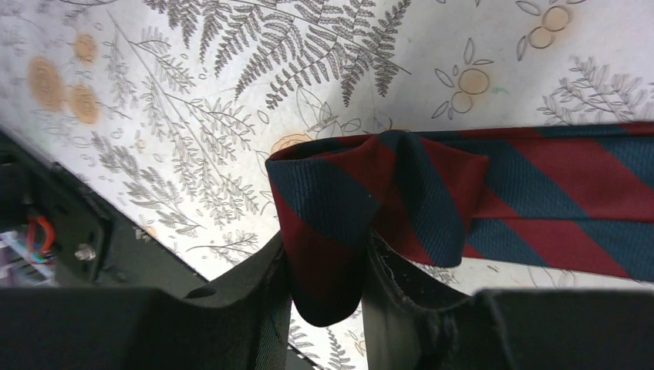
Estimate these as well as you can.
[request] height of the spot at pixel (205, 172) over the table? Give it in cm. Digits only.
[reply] 0.0
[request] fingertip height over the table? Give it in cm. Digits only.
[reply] 3.8
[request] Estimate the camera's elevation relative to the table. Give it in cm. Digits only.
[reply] 16.7
